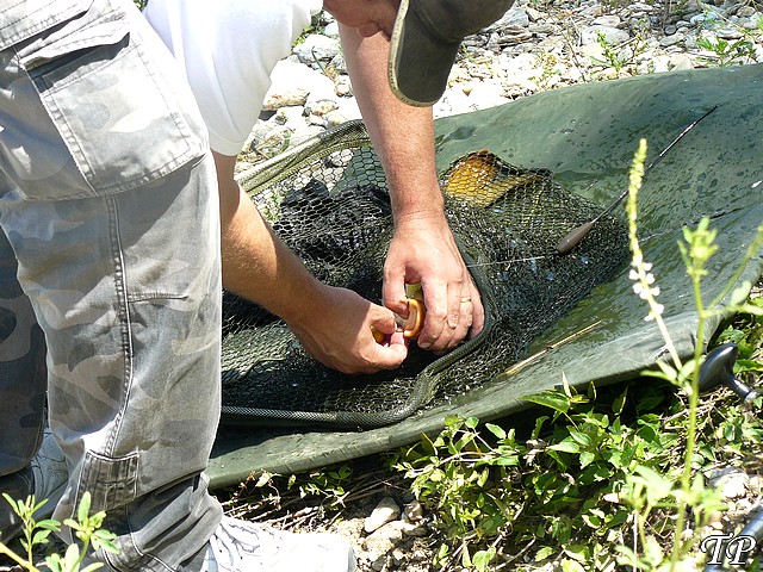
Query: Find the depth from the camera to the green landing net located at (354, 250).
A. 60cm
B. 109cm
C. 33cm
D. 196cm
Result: D. 196cm
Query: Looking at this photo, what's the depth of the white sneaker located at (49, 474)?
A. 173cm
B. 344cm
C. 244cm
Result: A. 173cm
